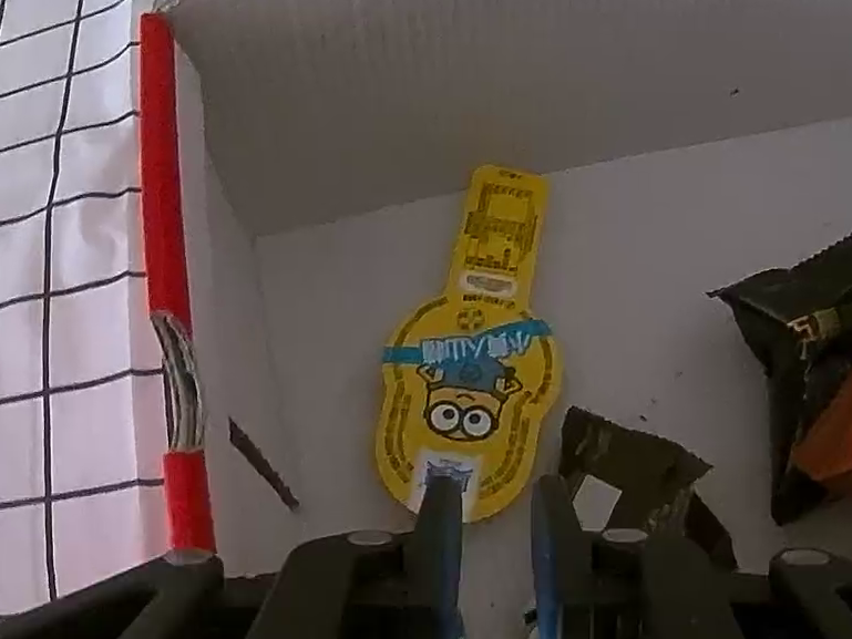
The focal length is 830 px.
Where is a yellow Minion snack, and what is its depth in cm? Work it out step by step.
Location: (469, 368)
Opposite edges: (401, 325), (557, 359)
Apparent size = sqrt((557 - 401)**2 + (359 - 325)**2) = 160 px
Physical size ~ 4.8 cm
Distance from the camera = focal length * physical size / apparent size = 830 * 4.8 / 160 = 24.9 cm
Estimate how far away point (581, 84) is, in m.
0.26
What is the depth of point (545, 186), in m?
0.27
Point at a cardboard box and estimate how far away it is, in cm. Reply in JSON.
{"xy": [709, 73], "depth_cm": 26.7}
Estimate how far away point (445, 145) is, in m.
0.27
